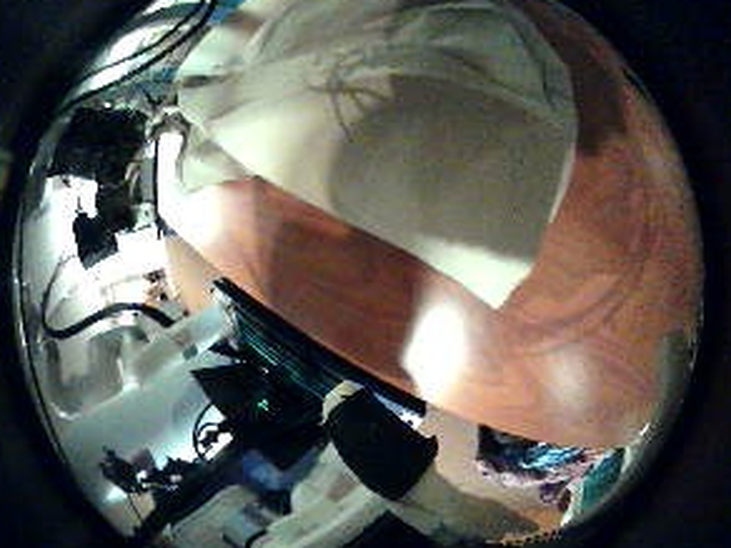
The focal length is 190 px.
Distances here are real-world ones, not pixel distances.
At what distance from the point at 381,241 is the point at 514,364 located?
141 millimetres

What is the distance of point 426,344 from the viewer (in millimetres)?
144

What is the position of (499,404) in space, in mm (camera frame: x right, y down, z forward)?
(124, 118, 128)

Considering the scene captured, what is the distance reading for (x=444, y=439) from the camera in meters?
1.22

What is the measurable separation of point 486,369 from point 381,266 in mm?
119

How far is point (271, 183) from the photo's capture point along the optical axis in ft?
0.54

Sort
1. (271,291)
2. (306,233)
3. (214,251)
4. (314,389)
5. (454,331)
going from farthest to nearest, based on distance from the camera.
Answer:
(314,389), (214,251), (271,291), (306,233), (454,331)

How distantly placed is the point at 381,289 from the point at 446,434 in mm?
1803

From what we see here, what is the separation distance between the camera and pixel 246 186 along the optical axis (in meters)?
0.18

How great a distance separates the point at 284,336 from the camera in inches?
13.45

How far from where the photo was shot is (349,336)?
0.18m

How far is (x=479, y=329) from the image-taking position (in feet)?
0.40

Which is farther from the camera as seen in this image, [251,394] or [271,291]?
[251,394]

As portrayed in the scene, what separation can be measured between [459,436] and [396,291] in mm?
1823

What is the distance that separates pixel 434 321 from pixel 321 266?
10.6 cm

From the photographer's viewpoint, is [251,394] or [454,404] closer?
[454,404]

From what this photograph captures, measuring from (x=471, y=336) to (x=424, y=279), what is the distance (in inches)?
2.23

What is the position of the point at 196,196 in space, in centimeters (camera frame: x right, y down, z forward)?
(-30.9, -14.6, 25.4)

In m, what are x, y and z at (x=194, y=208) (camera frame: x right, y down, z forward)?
(-0.332, -0.130, 0.272)

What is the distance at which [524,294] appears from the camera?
101 millimetres

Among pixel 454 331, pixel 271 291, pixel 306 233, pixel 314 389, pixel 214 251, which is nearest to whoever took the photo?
pixel 454 331

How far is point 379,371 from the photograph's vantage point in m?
0.18

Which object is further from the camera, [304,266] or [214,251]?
[214,251]
